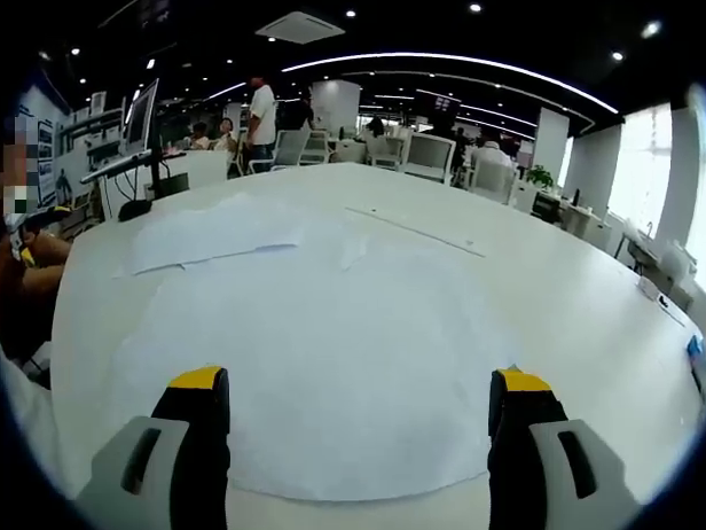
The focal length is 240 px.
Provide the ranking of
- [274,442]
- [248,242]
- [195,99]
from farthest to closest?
[195,99] > [248,242] > [274,442]

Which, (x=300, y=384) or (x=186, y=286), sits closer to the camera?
(x=300, y=384)

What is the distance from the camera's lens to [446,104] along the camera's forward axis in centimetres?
232.2

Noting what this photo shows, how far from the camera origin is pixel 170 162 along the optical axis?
57.17 inches

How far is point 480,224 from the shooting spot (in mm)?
493

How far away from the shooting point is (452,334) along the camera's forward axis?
204 mm

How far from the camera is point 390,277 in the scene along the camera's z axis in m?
0.279

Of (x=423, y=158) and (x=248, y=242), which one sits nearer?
(x=248, y=242)

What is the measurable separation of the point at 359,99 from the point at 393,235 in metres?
6.105

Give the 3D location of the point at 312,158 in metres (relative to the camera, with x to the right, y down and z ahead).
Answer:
(-0.587, -1.514, 3.184)

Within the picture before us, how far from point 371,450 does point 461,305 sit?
0.591 ft

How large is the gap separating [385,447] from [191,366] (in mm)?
151

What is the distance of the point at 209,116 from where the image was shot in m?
4.571

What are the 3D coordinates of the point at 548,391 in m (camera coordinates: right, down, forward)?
(0.078, 0.051, 0.063)

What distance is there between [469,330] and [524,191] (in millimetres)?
2948

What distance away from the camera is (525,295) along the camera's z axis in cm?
26.5

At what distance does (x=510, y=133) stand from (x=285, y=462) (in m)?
6.614

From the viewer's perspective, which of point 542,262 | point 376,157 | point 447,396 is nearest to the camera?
point 447,396

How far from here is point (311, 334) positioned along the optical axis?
0.636 ft

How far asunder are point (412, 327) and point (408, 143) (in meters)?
2.109

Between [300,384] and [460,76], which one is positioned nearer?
[300,384]

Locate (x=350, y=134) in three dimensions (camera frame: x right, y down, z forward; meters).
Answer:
(-0.063, -2.347, 3.907)

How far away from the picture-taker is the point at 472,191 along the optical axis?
2079 mm
